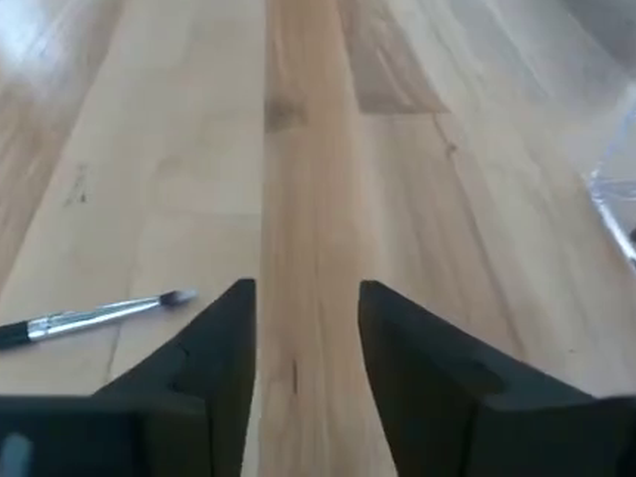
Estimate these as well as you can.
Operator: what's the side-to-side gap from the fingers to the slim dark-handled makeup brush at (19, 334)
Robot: 8.6 centimeters left.
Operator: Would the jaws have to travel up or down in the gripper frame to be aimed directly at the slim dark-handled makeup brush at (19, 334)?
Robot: Down.
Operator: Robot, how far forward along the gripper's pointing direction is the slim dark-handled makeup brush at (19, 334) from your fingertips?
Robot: Approx. 2.9 centimeters.
